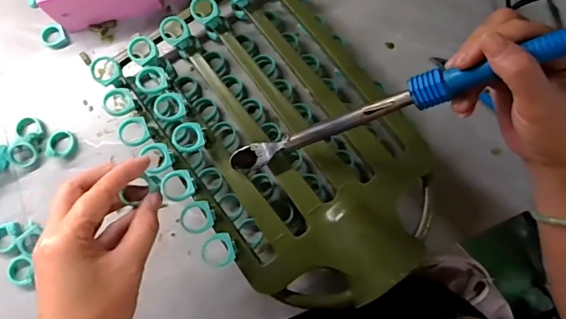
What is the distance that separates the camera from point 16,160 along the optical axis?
18.46 inches

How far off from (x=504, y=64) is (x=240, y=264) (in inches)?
10.40

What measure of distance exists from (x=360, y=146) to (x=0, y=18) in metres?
0.429

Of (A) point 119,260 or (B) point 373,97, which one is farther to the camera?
(B) point 373,97

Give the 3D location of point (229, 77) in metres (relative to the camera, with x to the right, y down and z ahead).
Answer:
(-0.058, -0.091, 0.474)

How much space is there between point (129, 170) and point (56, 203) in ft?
0.176

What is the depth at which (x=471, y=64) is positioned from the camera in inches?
11.31

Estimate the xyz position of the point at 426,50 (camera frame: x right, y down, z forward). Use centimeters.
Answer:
(15.9, -12.1, 47.3)

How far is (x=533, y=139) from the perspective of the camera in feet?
1.007

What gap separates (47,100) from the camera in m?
0.484

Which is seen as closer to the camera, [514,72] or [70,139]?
[514,72]

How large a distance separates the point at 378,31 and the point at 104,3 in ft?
0.979

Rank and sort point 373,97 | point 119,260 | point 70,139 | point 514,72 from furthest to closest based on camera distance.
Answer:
point 70,139, point 373,97, point 119,260, point 514,72

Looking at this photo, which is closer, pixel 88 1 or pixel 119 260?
pixel 119 260

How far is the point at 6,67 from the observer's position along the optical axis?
1.613ft

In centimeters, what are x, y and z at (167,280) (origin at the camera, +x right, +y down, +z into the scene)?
(-11.2, 11.5, 45.3)

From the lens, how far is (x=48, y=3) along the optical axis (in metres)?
0.440

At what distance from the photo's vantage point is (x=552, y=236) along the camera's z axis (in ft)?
1.208

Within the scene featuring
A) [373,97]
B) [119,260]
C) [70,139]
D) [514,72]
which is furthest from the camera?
[70,139]

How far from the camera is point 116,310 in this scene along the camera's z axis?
11.91 inches

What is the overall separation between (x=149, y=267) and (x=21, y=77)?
0.832 ft

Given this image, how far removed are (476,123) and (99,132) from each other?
39.9cm

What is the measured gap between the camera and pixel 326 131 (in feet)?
1.193
